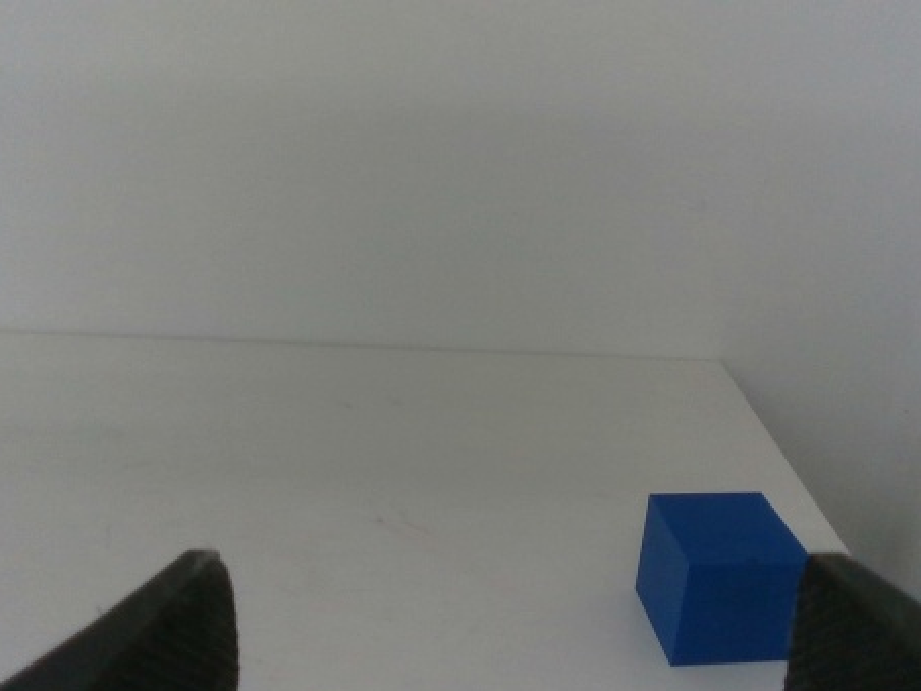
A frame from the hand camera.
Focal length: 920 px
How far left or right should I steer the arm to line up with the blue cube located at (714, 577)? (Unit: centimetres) Right by 9 centimetres.
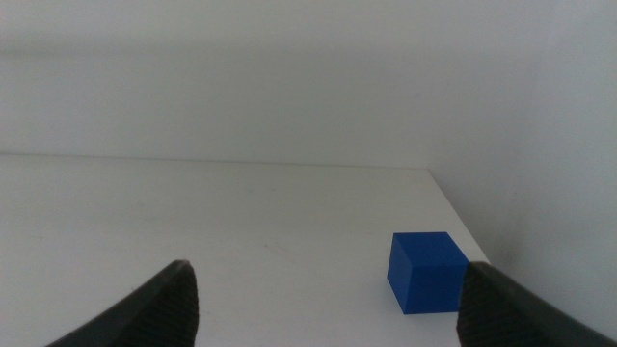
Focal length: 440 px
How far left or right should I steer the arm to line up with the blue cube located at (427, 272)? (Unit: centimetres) Right by 9 centimetres.
